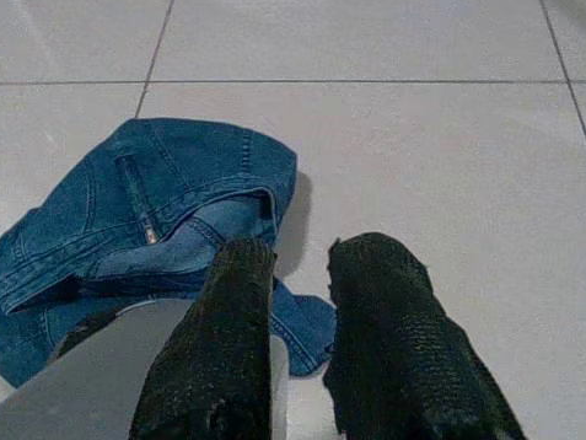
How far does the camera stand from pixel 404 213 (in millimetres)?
608

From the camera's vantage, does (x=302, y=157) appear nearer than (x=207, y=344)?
No

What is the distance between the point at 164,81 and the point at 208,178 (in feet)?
0.856

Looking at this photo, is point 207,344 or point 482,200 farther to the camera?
point 482,200

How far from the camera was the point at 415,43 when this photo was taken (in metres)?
0.755

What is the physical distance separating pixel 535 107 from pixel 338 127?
0.892 ft

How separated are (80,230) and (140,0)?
1.633 ft

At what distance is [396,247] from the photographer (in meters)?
0.091

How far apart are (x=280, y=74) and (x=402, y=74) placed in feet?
0.577

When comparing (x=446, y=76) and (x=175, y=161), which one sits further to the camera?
(x=446, y=76)

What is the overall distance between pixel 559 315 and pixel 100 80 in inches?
27.00

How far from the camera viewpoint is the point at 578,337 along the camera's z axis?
0.540 metres

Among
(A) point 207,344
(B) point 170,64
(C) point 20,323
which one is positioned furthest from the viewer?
(B) point 170,64

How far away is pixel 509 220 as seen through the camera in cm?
60.8

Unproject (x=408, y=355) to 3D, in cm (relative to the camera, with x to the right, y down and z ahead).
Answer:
(1.5, 1.7, 6.4)

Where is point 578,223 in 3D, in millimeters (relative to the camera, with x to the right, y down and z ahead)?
(339, 3, 610)

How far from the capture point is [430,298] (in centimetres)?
7.5

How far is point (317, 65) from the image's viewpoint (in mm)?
736

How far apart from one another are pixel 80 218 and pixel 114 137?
0.109m

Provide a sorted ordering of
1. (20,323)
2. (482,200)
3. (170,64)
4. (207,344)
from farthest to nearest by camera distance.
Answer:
1. (170,64)
2. (482,200)
3. (20,323)
4. (207,344)

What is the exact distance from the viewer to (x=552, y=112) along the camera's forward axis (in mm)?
693

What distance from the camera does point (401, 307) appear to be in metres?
0.072

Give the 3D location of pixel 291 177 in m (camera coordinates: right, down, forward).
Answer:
(-0.001, -0.046, 0.544)
